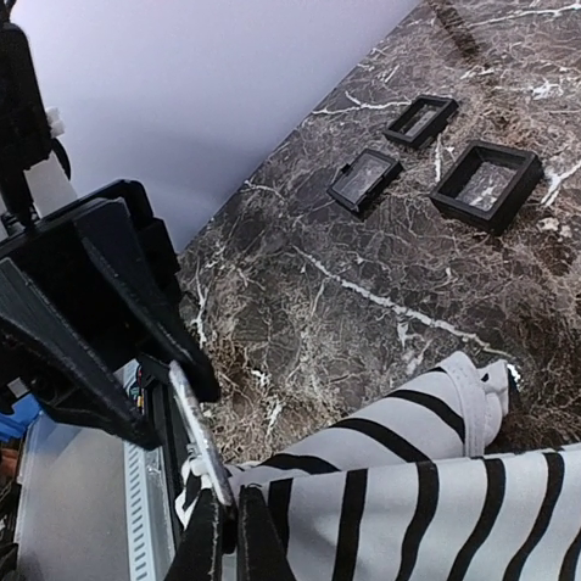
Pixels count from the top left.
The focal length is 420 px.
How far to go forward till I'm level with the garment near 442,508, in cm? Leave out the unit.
1.1
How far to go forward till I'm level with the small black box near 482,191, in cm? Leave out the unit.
22.6
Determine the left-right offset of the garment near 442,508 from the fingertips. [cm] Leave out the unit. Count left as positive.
-7.1
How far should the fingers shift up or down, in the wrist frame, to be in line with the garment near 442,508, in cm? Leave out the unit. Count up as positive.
-2.8
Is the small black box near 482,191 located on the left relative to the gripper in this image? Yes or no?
No.
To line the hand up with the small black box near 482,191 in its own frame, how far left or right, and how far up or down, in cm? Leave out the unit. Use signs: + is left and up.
(-19.8, 3.8)
